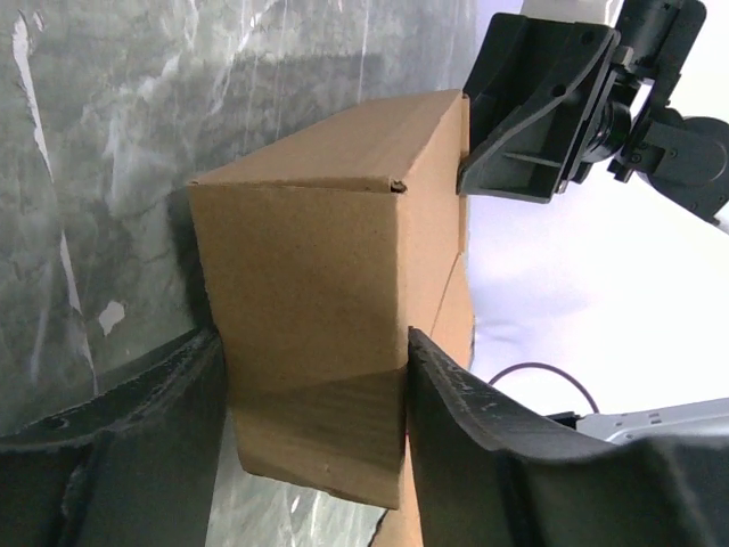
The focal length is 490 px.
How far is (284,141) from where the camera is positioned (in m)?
0.160

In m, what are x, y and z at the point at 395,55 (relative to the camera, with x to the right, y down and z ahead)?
(0.019, -0.135, 0.307)

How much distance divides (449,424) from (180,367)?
5.7 centimetres

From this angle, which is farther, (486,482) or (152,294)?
(152,294)

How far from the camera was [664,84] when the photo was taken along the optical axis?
1.142 ft

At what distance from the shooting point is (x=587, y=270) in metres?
0.689

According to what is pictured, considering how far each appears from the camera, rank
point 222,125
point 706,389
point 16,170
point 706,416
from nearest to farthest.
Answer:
point 16,170, point 222,125, point 706,416, point 706,389

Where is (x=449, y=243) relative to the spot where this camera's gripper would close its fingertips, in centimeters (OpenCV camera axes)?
(5.1, -3.2, 7.1)

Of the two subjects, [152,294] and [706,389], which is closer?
[152,294]

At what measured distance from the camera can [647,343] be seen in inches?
27.20

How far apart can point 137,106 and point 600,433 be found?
1.564 ft

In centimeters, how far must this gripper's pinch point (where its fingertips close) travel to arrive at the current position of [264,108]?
8.2

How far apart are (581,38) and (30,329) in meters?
0.297

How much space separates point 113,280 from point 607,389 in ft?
2.503

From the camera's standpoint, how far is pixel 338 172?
11.0cm

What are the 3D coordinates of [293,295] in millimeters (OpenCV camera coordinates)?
(-17, 5, 118)

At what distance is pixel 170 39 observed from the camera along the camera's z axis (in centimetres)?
12.5

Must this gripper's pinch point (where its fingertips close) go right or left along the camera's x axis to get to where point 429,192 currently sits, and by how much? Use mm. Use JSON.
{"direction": "right", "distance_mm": 33}

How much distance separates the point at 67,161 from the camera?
0.100 metres

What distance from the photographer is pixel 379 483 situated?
0.442ft

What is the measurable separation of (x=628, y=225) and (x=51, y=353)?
2.265 feet

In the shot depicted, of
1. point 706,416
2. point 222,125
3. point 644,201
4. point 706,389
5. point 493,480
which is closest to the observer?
point 493,480

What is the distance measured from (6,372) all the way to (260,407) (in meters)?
0.063

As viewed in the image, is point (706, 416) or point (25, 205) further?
point (706, 416)

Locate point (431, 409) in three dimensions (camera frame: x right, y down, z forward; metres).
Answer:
(0.014, 0.029, 0.104)

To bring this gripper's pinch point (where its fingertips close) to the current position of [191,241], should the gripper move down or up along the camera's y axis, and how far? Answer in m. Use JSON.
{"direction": "up", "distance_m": 0.028}

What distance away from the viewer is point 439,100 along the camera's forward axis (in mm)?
219
